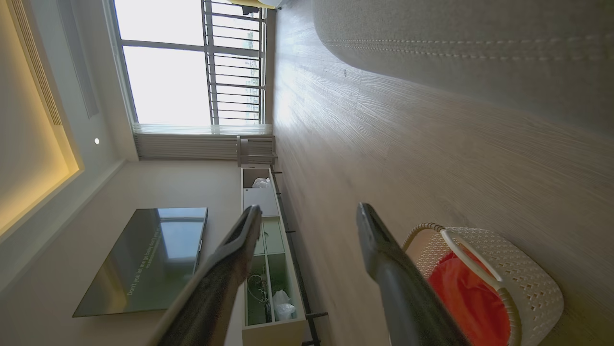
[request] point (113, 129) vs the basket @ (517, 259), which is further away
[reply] point (113, 129)
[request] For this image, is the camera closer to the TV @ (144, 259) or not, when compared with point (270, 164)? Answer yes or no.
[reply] yes
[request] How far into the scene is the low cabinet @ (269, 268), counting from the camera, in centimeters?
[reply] about 167.6 centimeters
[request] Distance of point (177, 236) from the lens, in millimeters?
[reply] about 2080 millimeters
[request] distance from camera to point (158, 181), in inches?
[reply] about 116.2 inches
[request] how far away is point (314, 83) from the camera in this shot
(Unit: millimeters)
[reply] about 1490 millimeters
